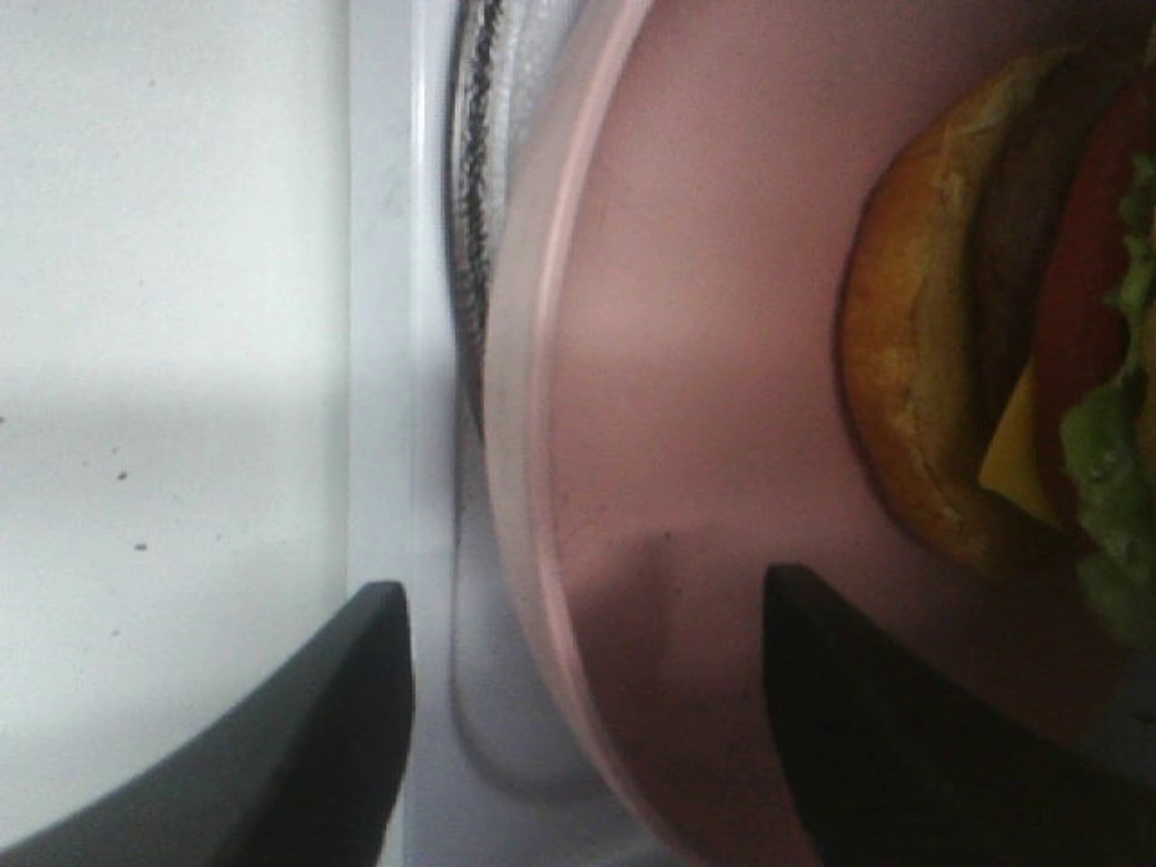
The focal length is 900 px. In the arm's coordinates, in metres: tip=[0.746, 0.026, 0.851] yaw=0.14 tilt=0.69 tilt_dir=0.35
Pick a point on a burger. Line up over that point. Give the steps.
Burger: at (994, 326)
Spot straight below the gripper: (423, 542)
Offset right in the image ≈ 0.096 m
Offset up in the image ≈ 0.033 m
Image right, in the arm's axes = (cos(yaw), sin(yaw)) = (cos(0.14), sin(0.14)) = (0.990, 0.140)
Image up, in the arm's axes = (-sin(yaw), cos(yaw)) = (-0.140, 0.990)
Move = offset right × image right + offset up × image up = 0.096 × (0.990, 0.140) + 0.033 × (-0.140, 0.990) = (0.090, 0.046) m
New position = tip + move = (0.746, 0.026) + (0.090, 0.046) = (0.836, 0.072) m
Length of the move = √(0.090² + 0.046²) = 0.101 m
Lined up already (within 0.02 m)? 0.101 ≥ 0.02, so no
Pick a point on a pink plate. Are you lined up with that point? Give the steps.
Pink plate: at (705, 362)
Spot straight below the gripper: (423, 542)
Offset right in the image ≈ 0.053 m
Offset up in the image ≈ 0.026 m
Image right, in the arm's axes = (cos(yaw), sin(yaw)) = (cos(0.14), sin(0.14)) = (0.990, 0.140)
Image up, in the arm's axes = (-sin(yaw), cos(yaw)) = (-0.140, 0.990)
Move = offset right × image right + offset up × image up = 0.053 × (0.990, 0.140) + 0.026 × (-0.140, 0.990) = (0.049, 0.033) m
New position = tip + move = (0.746, 0.026) + (0.049, 0.033) = (0.795, 0.059) m
Length of the move = √(0.049² + 0.033²) = 0.059 m
Lined up (within 0.02 m)? 0.059 ≥ 0.02, so no
